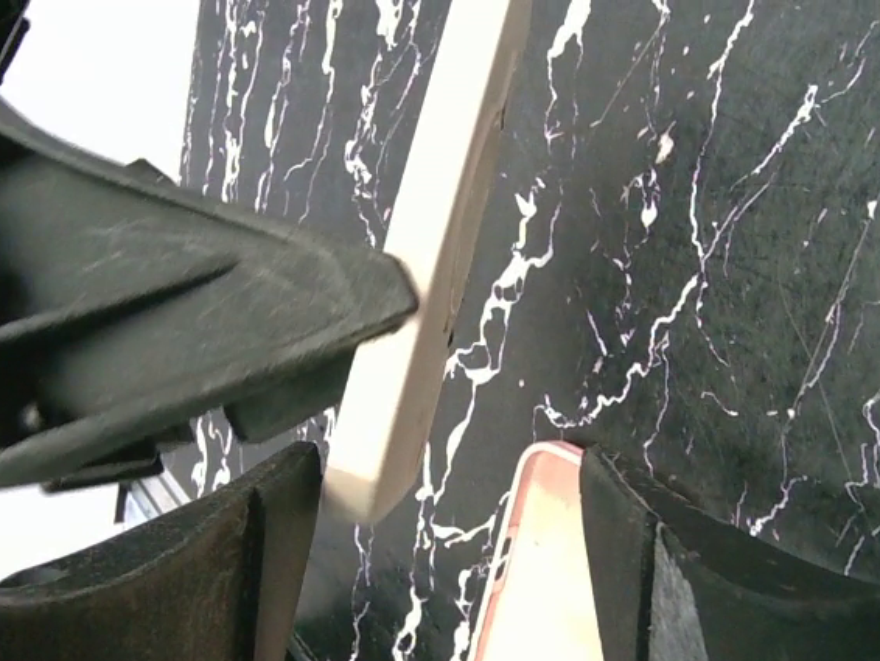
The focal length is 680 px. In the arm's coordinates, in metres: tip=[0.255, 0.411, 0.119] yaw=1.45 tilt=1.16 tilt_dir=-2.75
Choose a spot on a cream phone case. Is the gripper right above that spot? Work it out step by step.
Cream phone case: pixel (395, 380)
Going straight down, the gripper lands at: (446, 459)
Offset right in the picture ≈ 0.006 m, after correcting for the viewing angle (in raw pixels, the point is left of the landing spot)
Offset up in the picture ≈ 0.017 m
Picture right, in the arm's axes = (cos(yaw), sin(yaw)) = (cos(1.45), sin(1.45)) = (0.121, 0.993)
Picture up, in the arm's axes = (-sin(yaw), cos(yaw)) = (-0.993, 0.121)
Move = offset right × picture right + offset up × picture up = 0.006 × (0.121, 0.993) + 0.017 × (-0.993, 0.121) = (-0.016, 0.008) m
New position = tip + move = (0.255, 0.411) + (-0.016, 0.008) = (0.239, 0.419) m
Distance to move = √((-0.016)² + 0.008²) = 0.018 m
Lined up (within 0.02 m)? 0.018 < 0.02, so yes
